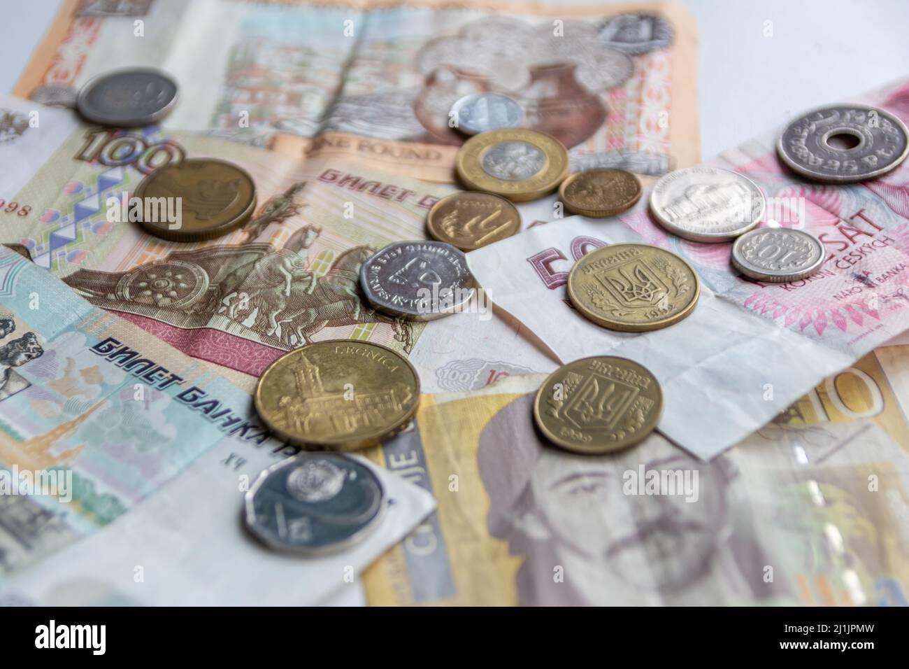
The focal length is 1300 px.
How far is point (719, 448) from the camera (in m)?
0.209
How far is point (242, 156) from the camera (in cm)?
27.6
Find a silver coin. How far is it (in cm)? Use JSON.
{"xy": [314, 502], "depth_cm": 19.9}
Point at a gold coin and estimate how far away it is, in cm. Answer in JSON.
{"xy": [337, 394], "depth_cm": 21.7}
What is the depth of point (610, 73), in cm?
29.6
